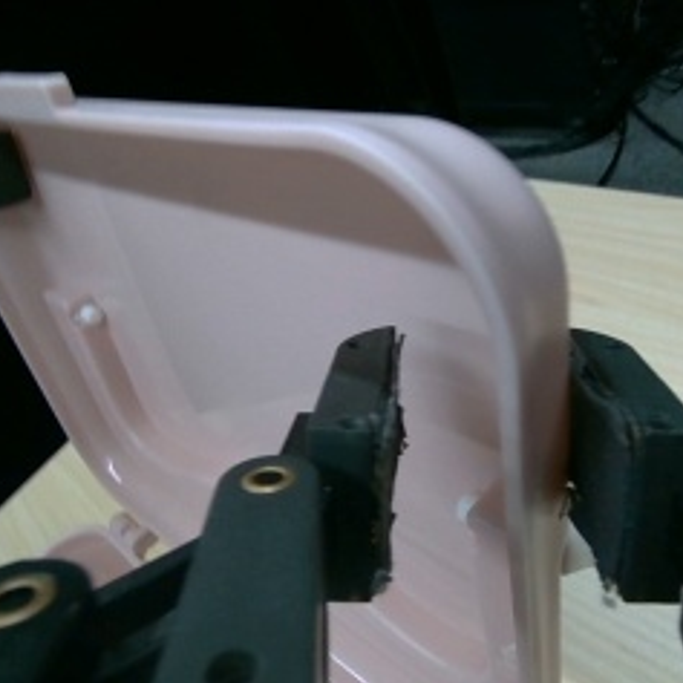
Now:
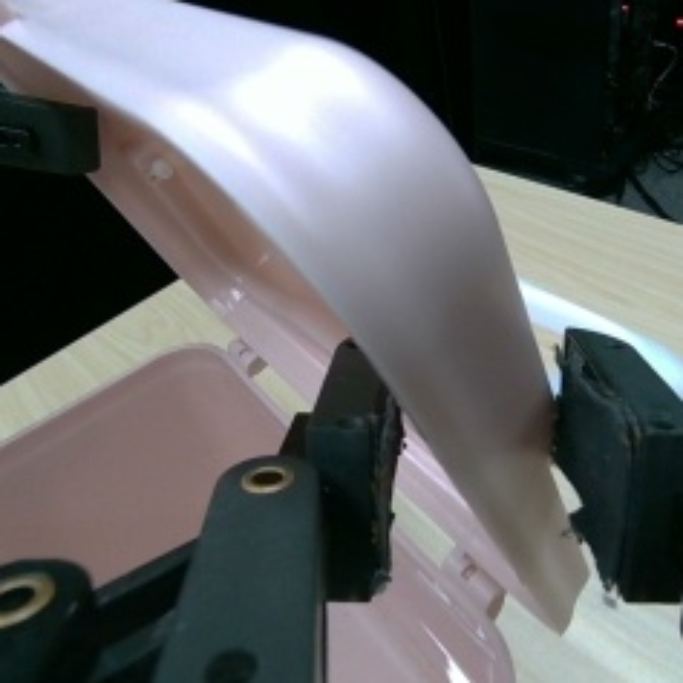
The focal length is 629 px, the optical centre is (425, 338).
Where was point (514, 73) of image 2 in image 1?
[484, 30]
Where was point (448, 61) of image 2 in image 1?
[413, 35]
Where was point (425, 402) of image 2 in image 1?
moved
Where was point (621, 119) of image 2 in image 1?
[608, 48]
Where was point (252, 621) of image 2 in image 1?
on the gripper
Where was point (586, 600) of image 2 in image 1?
[579, 681]
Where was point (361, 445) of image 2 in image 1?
on the gripper
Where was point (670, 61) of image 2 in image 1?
out of view
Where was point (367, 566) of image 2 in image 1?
on the gripper
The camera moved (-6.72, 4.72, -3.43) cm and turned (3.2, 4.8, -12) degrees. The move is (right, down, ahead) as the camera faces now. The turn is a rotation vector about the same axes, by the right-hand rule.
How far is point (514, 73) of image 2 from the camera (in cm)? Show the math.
Same point in image 1: (484, 30)
Lens distortion: small
With the camera's turn undone = (484, 30) rotated by (-3.2, -4.8, 12) degrees = (488, 87)
Shift in x = 488 - 514 = -26 px
Pixels from centre = 488 - 425 = 63 px
Depth = (focal length * move right - pixels from centre * move ahead) / shift = (629 * (-6.72) - 63 * (-3.43)) / (-26) = (-4226.88 - (-216.09)) / (-26) = -4010.79 / (-26) = 154.3 cm
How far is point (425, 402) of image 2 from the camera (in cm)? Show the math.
Same point in image 1: it moved, so can't triangulate
Depth ~ 7.5 cm
